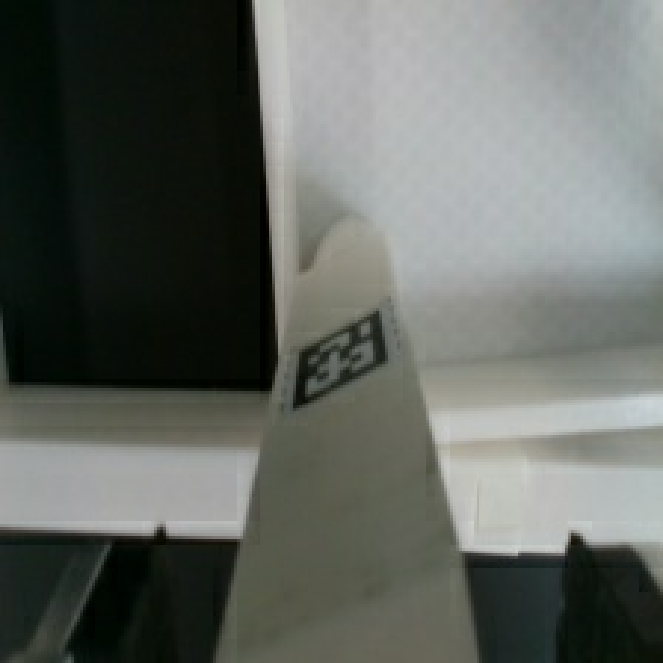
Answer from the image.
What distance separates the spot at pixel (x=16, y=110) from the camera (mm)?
172 mm
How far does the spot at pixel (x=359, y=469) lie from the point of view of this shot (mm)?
76 mm
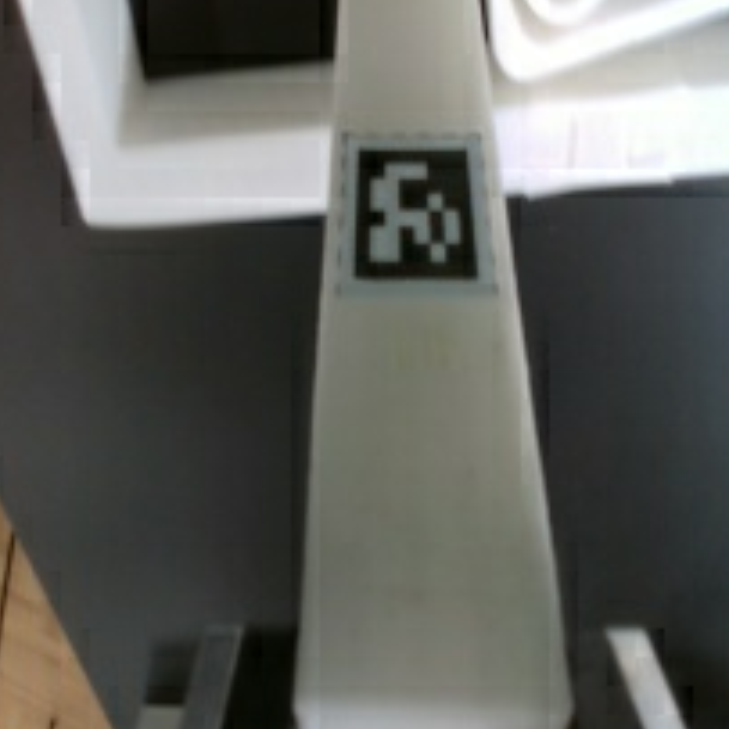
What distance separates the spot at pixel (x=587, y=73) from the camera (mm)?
192 mm
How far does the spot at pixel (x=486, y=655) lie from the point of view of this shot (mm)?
69 mm
